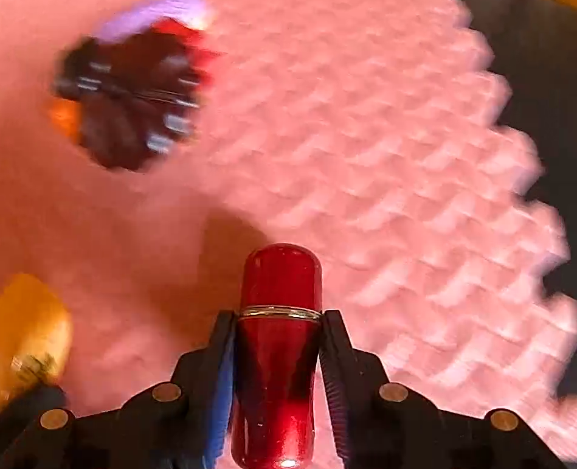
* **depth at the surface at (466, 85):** 0.186 m
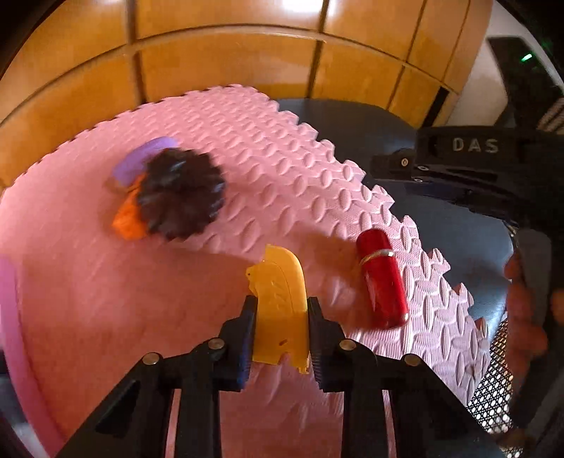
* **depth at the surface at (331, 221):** 0.177 m
